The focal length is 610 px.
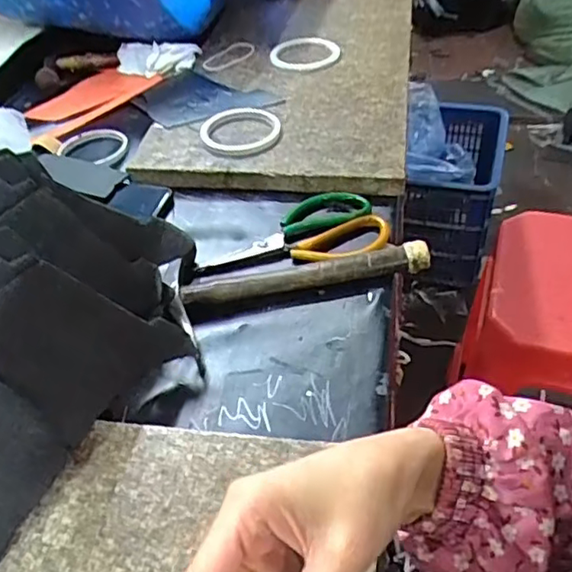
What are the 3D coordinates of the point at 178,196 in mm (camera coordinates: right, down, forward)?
(-118, -98, 669)

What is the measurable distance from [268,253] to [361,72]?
344 mm

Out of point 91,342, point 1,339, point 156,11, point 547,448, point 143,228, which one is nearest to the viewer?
point 547,448

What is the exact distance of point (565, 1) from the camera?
6.278 ft

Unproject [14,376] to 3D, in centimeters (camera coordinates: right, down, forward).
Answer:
(-17.5, 5.8, 39.4)

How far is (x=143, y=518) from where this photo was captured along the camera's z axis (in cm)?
38.0

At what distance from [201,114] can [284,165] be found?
0.506 ft

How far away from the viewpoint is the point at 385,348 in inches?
19.64

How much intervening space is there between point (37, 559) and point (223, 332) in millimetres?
218

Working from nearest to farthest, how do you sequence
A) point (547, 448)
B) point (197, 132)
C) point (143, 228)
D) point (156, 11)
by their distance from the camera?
point (547, 448) → point (143, 228) → point (197, 132) → point (156, 11)

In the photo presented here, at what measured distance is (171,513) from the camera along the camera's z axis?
15.03 inches

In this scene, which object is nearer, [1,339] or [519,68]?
[1,339]

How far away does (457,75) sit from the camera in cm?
199.5

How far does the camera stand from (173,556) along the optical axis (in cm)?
36.2

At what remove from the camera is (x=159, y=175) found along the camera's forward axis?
67.4 cm

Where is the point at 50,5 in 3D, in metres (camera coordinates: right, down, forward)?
(-0.342, -0.407, 0.888)

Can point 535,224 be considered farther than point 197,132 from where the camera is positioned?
Yes

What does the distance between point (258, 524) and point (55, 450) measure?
0.699 ft

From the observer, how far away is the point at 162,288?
1.668ft

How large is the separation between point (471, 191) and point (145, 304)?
0.93 m

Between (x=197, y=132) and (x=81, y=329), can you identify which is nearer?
(x=81, y=329)

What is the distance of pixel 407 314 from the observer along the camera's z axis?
1407 mm

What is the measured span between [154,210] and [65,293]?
0.885 feet
